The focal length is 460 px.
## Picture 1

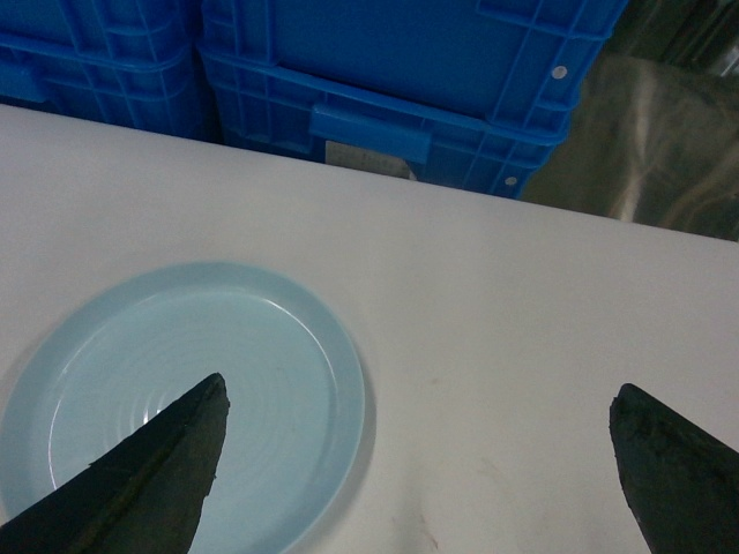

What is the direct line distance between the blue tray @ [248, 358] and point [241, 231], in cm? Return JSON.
{"value_cm": 10}
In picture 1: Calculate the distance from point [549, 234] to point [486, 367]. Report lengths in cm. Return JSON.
{"value_cm": 15}
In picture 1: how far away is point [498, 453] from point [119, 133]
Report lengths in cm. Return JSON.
{"value_cm": 38}
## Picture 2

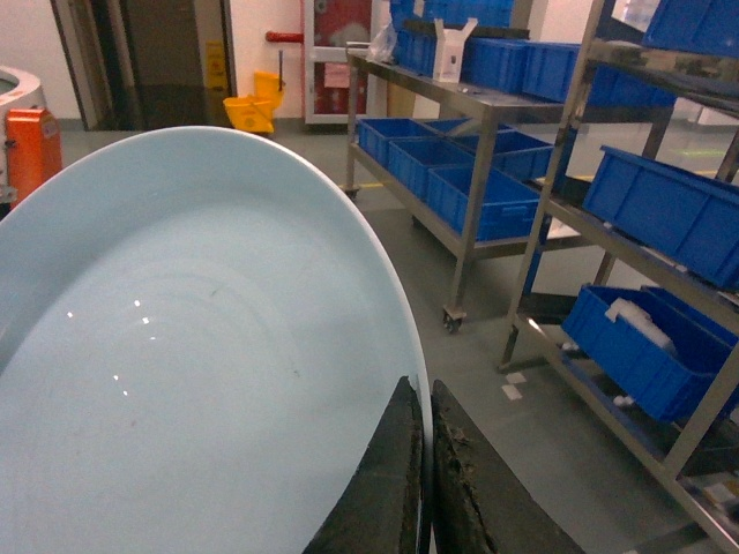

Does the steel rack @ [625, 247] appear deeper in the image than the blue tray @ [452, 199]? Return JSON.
{"value": false}
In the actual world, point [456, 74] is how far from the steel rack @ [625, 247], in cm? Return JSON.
{"value_cm": 122}
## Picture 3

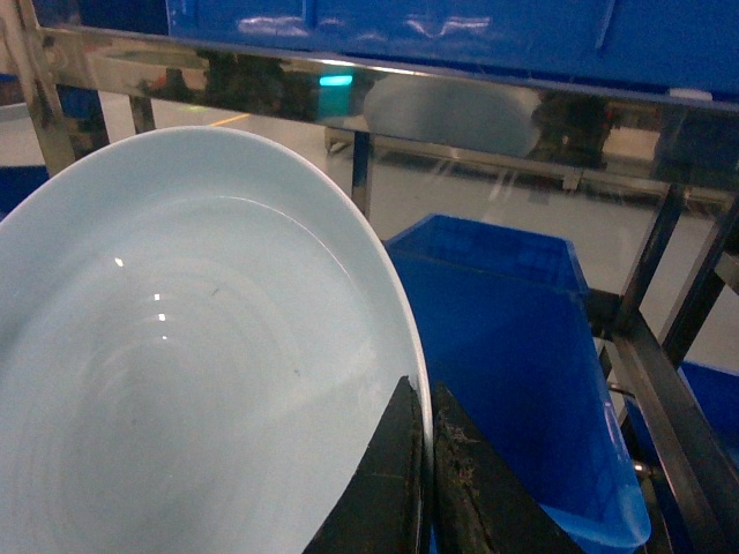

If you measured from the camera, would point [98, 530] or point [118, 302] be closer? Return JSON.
{"value": "point [98, 530]"}
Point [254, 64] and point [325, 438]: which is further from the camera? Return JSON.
{"value": "point [254, 64]"}
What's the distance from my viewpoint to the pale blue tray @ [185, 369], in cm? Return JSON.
{"value_cm": 13}
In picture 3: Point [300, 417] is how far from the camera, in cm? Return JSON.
{"value_cm": 12}
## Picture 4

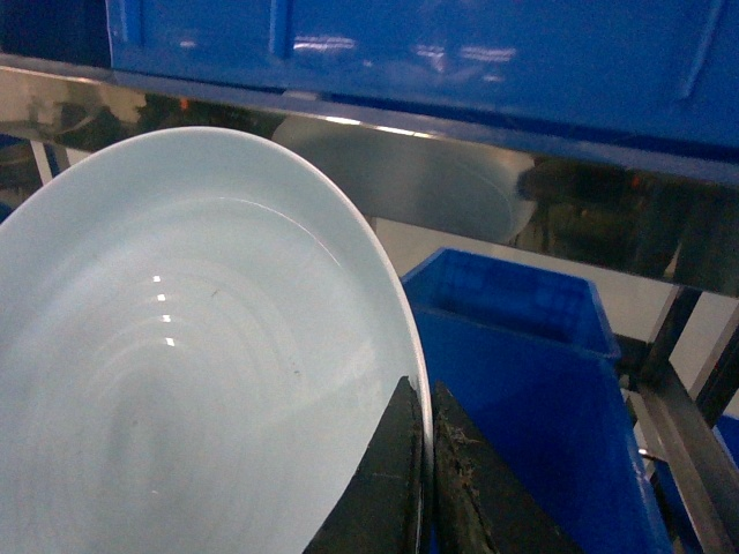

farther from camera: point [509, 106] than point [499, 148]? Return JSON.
{"value": true}
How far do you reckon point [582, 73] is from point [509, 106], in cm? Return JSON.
{"value_cm": 3}
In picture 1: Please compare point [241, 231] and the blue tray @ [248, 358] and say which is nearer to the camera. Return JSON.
{"value": "blue tray @ [248, 358]"}
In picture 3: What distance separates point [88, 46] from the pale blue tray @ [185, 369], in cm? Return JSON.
{"value_cm": 32}
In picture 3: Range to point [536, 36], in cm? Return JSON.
{"value_cm": 27}
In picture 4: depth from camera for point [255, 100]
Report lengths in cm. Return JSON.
{"value_cm": 20}
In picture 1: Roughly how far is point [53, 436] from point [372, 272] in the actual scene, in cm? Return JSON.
{"value_cm": 21}
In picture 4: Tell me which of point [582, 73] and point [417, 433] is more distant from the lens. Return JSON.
{"value": "point [582, 73]"}
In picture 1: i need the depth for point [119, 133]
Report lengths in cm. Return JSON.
{"value_cm": 38}
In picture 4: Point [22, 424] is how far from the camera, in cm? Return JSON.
{"value_cm": 14}
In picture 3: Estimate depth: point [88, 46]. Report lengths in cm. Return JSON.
{"value_cm": 33}
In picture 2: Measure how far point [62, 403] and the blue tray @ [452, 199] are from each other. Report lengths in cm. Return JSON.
{"value_cm": 179}
